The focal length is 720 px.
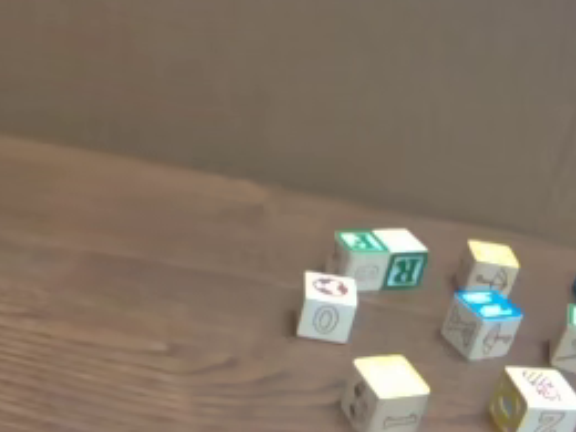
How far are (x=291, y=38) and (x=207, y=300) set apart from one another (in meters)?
0.253

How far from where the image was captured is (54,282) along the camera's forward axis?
17.02 inches

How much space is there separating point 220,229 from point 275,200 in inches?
3.12

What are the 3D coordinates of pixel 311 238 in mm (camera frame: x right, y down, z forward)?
(16, 17, 552)

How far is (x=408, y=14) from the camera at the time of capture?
58.0 centimetres

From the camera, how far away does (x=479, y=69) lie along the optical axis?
0.591 m

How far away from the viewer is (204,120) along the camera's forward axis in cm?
63.8

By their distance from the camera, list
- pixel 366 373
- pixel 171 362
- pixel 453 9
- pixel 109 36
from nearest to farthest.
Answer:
1. pixel 366 373
2. pixel 171 362
3. pixel 453 9
4. pixel 109 36

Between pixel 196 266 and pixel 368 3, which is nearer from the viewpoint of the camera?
pixel 196 266

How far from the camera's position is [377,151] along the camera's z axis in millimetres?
629

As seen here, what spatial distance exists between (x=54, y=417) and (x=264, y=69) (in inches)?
14.49

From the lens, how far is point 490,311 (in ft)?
1.444

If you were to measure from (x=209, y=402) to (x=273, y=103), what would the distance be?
0.324m

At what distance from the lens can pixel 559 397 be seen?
1.235 ft

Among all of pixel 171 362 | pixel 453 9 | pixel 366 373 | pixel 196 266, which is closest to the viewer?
pixel 366 373

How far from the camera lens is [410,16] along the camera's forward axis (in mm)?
580

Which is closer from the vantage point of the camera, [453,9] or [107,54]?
[453,9]

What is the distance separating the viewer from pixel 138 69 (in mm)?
627

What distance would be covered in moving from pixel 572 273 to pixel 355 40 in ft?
0.812

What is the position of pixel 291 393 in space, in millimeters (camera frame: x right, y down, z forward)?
(1, 95, 383)

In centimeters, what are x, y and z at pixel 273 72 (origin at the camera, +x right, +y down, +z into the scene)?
(-1.4, -11.9, 61.3)

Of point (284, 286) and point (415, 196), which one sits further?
point (415, 196)

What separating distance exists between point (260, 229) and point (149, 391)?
21.2cm
